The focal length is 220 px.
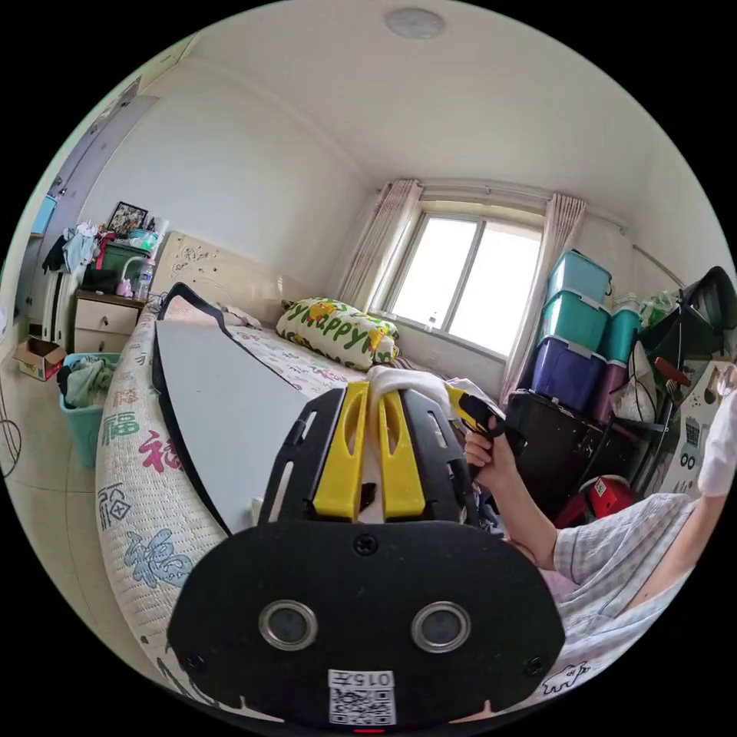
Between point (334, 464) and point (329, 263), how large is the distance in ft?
10.087

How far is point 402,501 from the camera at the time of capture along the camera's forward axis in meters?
0.062

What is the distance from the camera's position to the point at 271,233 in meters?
1.897

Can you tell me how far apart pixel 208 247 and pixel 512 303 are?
2.941m

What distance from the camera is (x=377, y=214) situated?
2344 millimetres

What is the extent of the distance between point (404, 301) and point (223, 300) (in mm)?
1979

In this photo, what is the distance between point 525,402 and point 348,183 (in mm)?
3256

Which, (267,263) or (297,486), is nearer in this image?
(297,486)

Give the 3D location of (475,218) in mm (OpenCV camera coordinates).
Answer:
(1255, -1880, 2001)

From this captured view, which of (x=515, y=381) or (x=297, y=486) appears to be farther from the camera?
(x=515, y=381)

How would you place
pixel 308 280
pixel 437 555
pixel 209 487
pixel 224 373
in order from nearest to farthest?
pixel 437 555 < pixel 209 487 < pixel 224 373 < pixel 308 280

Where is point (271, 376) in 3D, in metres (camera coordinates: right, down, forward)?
(-0.404, 0.005, 0.821)

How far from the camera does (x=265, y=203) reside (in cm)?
167.6

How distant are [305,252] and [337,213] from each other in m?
0.757

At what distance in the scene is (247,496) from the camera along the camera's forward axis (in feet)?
0.852

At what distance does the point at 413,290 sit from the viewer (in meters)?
2.410

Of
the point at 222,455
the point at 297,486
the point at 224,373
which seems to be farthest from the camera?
the point at 224,373

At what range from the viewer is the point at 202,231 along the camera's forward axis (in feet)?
4.382

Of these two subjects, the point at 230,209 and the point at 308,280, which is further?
the point at 308,280

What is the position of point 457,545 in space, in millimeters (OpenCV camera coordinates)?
(23, 45, 43)

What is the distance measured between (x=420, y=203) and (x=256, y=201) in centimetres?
198.5

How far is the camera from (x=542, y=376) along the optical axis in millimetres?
1047

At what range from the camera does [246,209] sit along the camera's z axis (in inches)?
61.34
